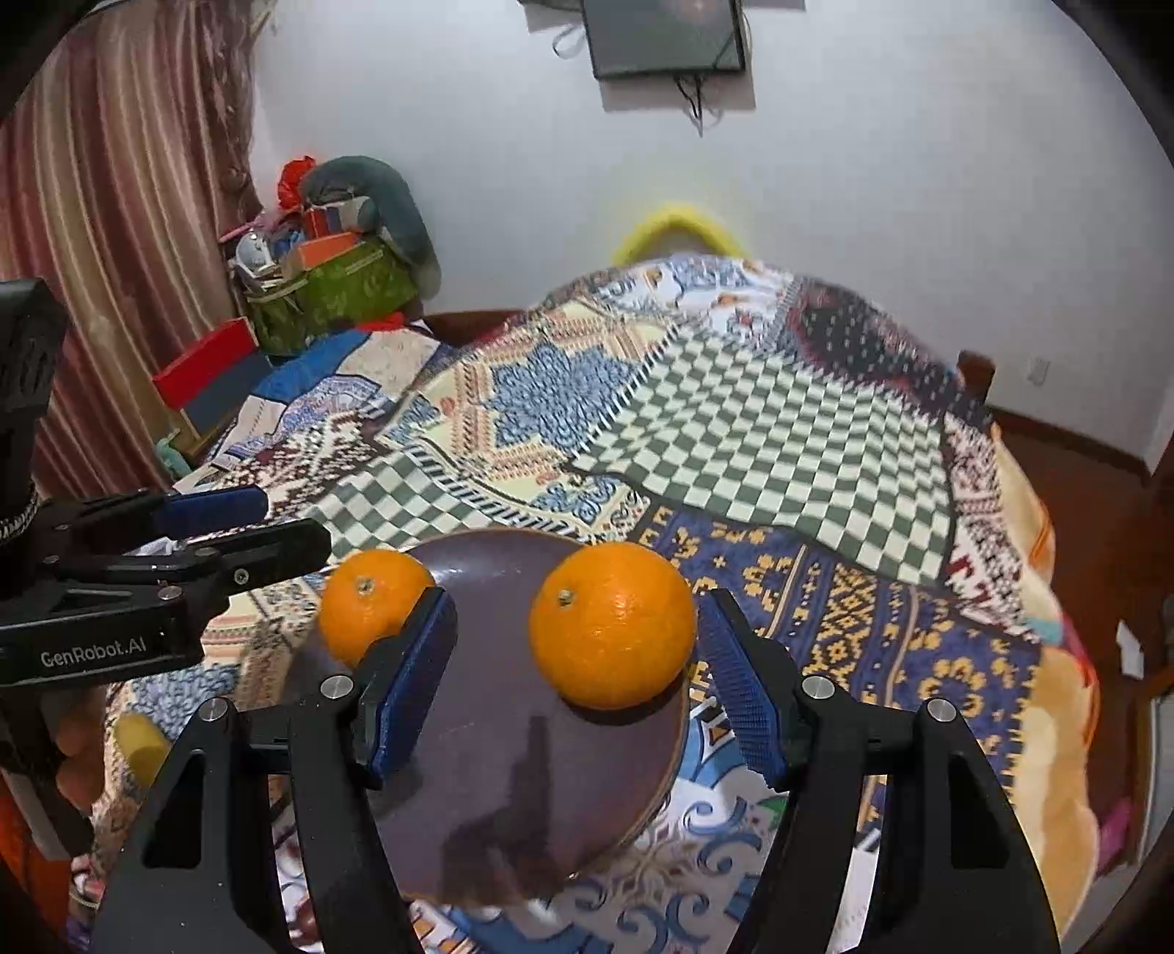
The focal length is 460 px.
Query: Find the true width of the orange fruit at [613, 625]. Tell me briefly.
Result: Something like 64 mm.
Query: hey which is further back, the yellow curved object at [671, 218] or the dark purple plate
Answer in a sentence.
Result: The yellow curved object is farther.
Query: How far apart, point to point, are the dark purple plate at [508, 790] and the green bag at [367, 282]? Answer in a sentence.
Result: It comes to 1590 mm.
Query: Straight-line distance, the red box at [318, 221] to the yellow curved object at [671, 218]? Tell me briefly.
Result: About 1170 mm, straight-line.
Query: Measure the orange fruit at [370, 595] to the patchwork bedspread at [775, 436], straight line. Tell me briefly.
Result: 278 mm
